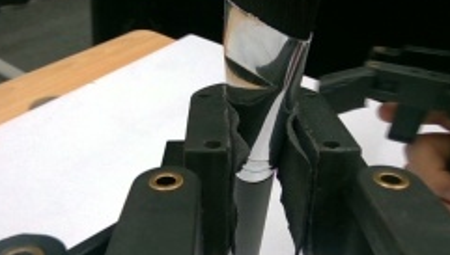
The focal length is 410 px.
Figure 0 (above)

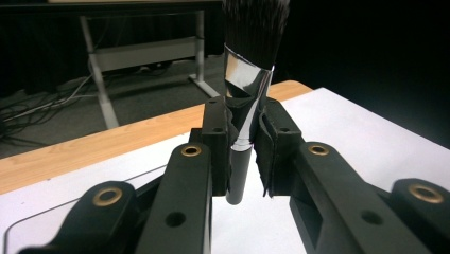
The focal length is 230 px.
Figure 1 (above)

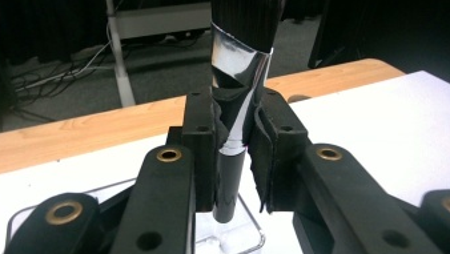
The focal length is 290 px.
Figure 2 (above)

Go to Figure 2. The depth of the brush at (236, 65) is 9 cm.
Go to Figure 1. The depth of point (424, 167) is 38 cm.
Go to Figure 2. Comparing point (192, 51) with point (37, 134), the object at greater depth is point (192, 51).
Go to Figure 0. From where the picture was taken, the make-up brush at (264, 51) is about 9 cm away.
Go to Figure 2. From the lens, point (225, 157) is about 10 cm away.
